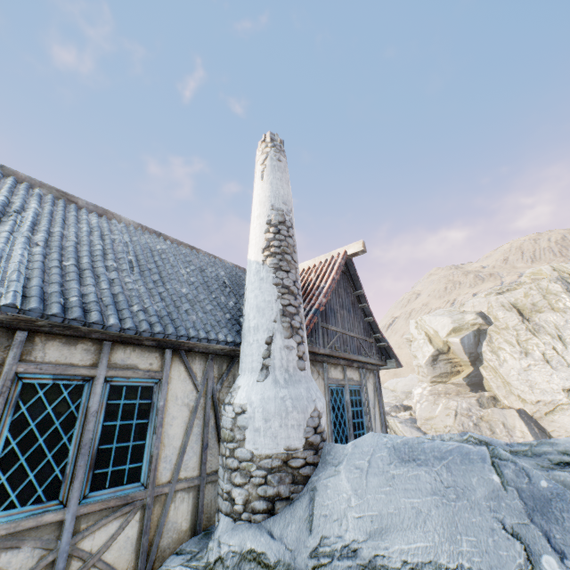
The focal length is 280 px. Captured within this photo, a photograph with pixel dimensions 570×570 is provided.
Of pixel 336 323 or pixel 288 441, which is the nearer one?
pixel 288 441

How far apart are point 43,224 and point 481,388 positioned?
37006mm

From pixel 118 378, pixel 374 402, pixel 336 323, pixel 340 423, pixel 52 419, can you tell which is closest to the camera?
pixel 52 419

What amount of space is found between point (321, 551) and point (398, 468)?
1268 mm

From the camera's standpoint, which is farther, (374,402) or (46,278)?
(374,402)

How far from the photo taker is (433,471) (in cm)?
341

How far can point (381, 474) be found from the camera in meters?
3.53

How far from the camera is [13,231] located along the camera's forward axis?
3.86 meters

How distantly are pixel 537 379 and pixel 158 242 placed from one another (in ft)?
108

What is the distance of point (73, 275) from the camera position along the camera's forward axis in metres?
3.75

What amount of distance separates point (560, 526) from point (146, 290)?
18.6ft

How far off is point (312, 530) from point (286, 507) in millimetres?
438

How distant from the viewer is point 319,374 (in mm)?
6141

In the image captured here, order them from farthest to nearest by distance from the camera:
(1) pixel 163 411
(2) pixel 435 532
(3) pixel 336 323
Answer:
(3) pixel 336 323
(1) pixel 163 411
(2) pixel 435 532

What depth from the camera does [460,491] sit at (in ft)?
10.3

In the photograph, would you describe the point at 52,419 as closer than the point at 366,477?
Yes

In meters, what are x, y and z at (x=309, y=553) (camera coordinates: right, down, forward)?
(0.26, 2.87, 3.04)

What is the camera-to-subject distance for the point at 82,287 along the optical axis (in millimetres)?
3732

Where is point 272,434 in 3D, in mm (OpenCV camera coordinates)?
(-175, 2019, 3857)

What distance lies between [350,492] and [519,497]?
176 cm

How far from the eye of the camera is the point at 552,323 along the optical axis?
26.3m

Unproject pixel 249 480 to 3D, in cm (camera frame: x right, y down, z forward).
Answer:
(-46, 253, 369)

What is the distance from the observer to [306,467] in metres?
3.84
